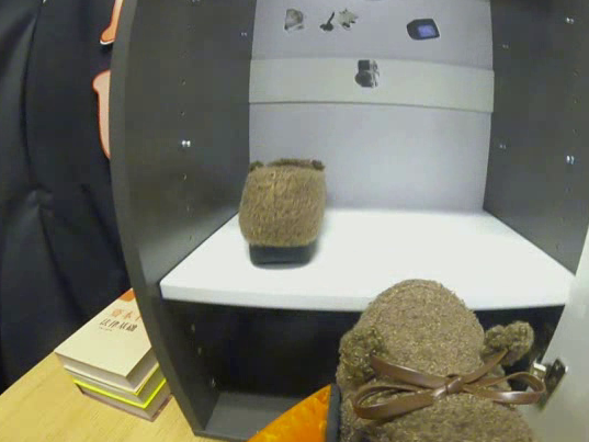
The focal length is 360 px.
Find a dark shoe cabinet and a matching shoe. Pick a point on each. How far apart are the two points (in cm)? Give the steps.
Dark shoe cabinet: at (160, 160), depth ≈ 23.8 cm
Matching shoe: at (284, 210), depth ≈ 26.8 cm
Difference in the image plane ≈ 10.1 cm
Depth difference = 26.8 - 23.8 = 3.0 cm
Straight-line distance = √(difference in the image plane² + depth difference²) = √(10.1² + 3.0²) = 10.5 cm
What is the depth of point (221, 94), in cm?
34.0
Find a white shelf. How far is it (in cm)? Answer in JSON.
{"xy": [425, 260], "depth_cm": 31.8}
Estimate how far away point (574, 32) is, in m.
0.227
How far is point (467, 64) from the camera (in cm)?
42.6
